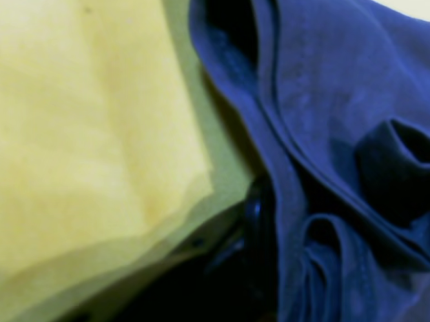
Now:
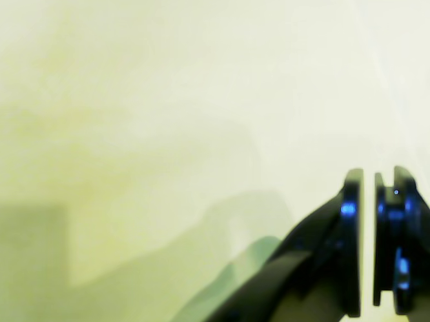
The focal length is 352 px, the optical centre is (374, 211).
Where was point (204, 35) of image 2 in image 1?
out of view
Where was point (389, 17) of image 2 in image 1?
out of view
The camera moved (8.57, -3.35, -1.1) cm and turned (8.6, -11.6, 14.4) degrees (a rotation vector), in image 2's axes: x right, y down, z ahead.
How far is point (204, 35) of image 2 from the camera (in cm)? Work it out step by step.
Same point in image 1: out of view, so can't triangulate
Depth ~ 17.0 cm
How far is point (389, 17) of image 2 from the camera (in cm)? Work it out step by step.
Same point in image 1: out of view, so can't triangulate
Depth ~ 25.6 cm
